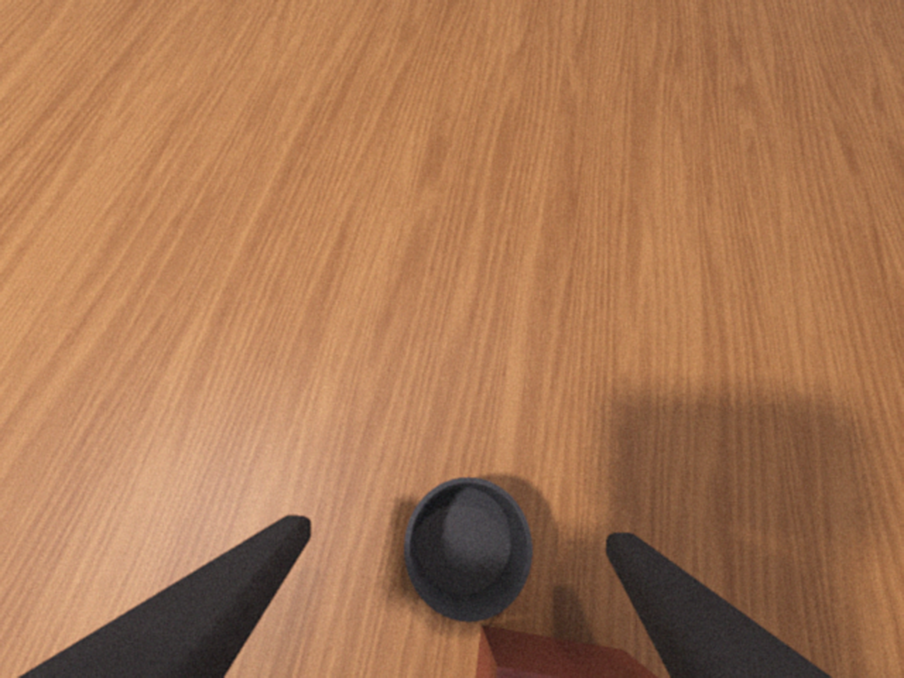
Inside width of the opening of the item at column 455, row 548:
3 cm
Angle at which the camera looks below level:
68 deg
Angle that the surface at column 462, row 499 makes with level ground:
0 deg
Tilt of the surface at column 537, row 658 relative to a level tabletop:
90 deg
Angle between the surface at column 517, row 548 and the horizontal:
86 deg
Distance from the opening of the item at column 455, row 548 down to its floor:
2 cm
